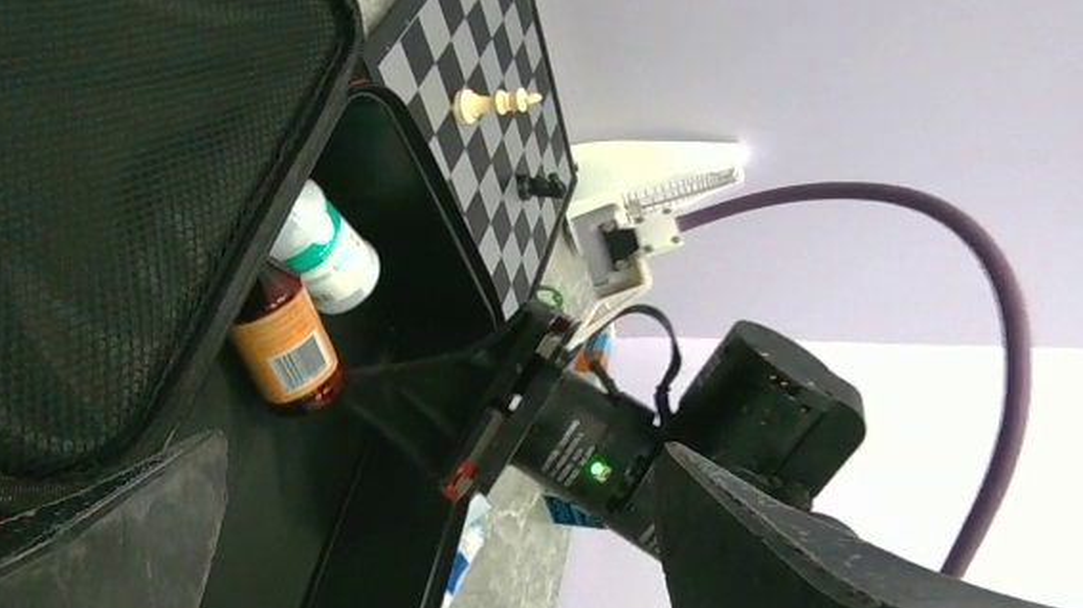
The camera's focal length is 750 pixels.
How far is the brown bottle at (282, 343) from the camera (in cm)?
36.6
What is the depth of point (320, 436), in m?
0.445
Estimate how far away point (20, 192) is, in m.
0.203
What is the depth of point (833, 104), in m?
0.743
